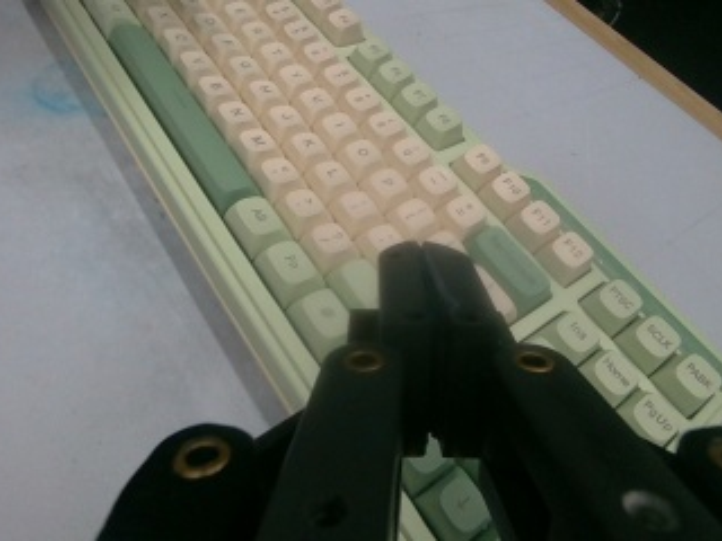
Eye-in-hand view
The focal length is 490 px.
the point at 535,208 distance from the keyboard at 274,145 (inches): 4.4
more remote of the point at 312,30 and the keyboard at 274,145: point at 312,30
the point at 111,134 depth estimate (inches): 9.0
